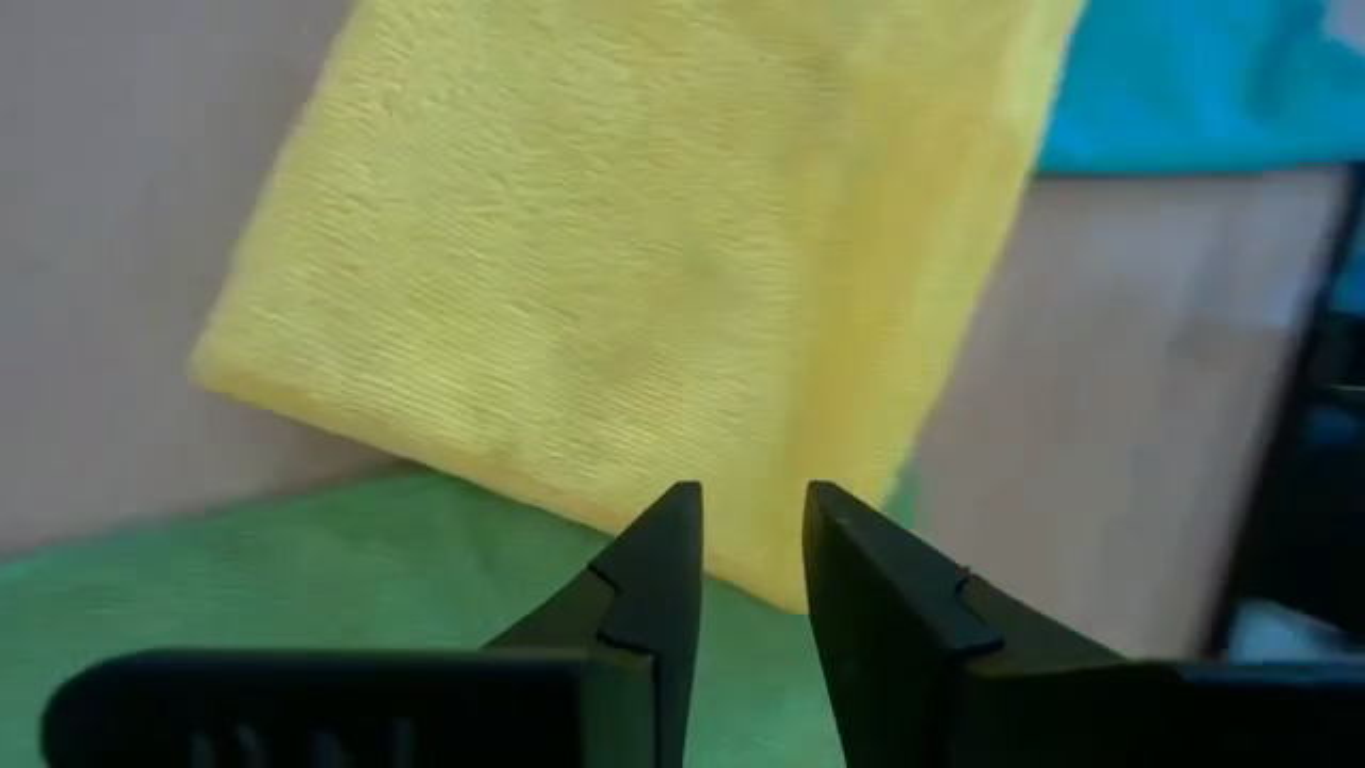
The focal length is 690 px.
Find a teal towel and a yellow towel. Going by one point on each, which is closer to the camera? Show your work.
Teal towel: pixel (1210, 84), depth ≈ 29.7 cm
Yellow towel: pixel (623, 242), depth ≈ 18.8 cm
Compare the depths: 18.8 < 29.7
Closer to the camera: yellow towel
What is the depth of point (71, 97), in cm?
13.7
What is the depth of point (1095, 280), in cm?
28.0
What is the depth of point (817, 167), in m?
0.214
